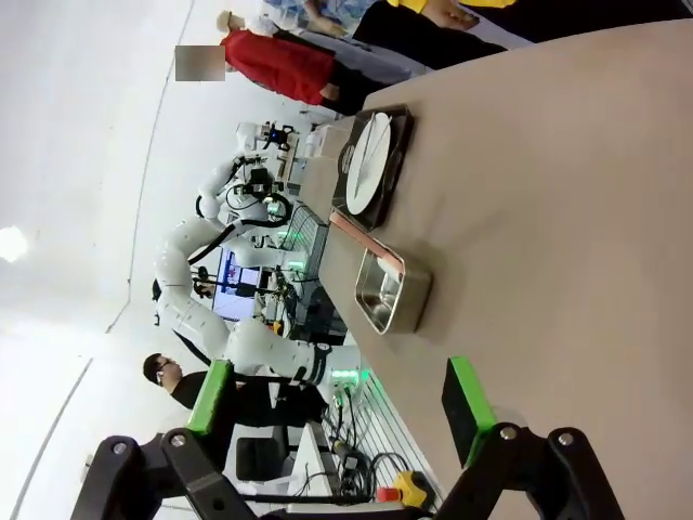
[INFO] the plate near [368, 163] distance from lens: 95 centimetres
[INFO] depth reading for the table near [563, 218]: 37 centimetres
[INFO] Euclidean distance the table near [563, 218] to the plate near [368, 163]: 64 centimetres
